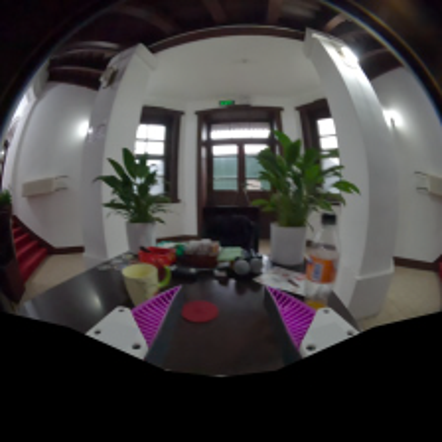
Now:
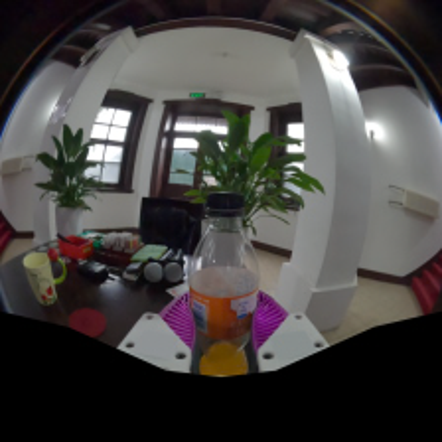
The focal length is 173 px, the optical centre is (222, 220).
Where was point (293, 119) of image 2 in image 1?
[321, 115]
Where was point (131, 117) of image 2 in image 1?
[165, 130]
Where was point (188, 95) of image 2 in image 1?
[218, 104]
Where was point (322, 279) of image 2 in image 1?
[364, 267]
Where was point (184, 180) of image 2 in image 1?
[228, 186]
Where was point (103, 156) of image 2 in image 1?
hidden
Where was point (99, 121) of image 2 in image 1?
[136, 137]
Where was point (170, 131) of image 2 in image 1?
[208, 140]
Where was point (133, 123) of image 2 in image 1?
[169, 136]
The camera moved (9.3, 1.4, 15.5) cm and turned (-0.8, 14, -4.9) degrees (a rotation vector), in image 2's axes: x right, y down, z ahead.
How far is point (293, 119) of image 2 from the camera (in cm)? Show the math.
In image 1: (321, 115)
Lens distortion: too large to triangulate
Depth by eye ≈ 289.4 cm
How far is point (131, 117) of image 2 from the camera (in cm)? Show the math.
In image 1: (165, 130)
Lens distortion: too large to triangulate
Depth by eye ≈ 295.9 cm
